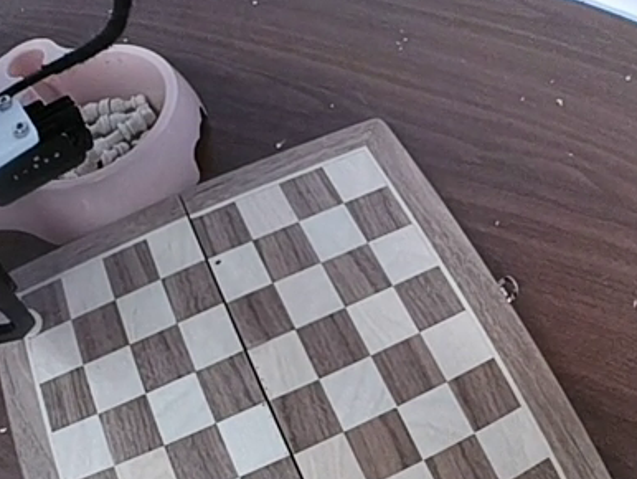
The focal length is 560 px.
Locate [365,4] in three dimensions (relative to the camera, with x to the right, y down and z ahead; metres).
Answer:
(0.045, -0.213, 0.479)

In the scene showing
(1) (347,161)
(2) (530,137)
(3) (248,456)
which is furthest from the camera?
(2) (530,137)

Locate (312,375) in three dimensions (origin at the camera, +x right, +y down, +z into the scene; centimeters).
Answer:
(-0.3, 7.0, 28.3)

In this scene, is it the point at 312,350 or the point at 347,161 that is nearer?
the point at 312,350

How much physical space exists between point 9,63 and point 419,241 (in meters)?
0.346

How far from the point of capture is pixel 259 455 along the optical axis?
0.262 metres

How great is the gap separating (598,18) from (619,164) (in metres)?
0.186

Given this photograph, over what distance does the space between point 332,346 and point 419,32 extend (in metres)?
0.298

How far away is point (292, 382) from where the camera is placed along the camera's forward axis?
282mm

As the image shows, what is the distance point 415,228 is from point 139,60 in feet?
0.760

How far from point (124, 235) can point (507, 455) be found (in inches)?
9.96

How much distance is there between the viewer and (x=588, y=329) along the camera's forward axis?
31.7cm

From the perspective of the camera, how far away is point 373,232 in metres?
0.326

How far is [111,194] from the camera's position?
332mm

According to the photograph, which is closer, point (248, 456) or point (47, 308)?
point (248, 456)

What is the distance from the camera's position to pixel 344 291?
1.009 ft

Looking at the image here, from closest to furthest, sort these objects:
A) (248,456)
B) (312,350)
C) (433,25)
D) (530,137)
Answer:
(248,456) → (312,350) → (530,137) → (433,25)

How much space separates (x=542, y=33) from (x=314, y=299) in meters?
0.334

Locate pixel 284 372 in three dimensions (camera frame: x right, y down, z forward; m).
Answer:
(-0.017, 0.069, 0.284)

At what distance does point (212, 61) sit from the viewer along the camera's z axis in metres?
0.445

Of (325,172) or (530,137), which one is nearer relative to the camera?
(325,172)

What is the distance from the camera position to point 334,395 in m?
0.278

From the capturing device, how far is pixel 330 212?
334 mm
